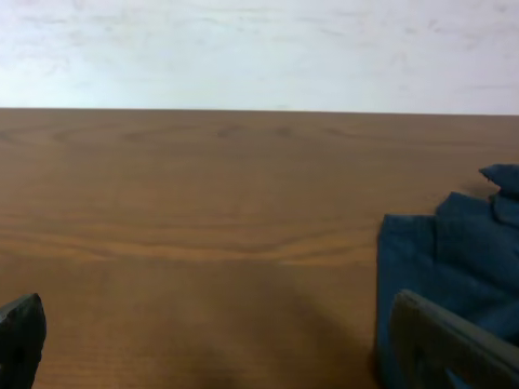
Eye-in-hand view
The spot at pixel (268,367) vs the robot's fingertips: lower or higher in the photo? lower
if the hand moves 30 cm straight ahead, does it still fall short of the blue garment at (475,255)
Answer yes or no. no
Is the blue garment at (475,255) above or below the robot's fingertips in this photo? above
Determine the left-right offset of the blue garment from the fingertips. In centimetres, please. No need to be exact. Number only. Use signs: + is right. 21
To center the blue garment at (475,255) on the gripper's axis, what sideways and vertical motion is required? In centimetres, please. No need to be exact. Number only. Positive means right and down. 21, 9
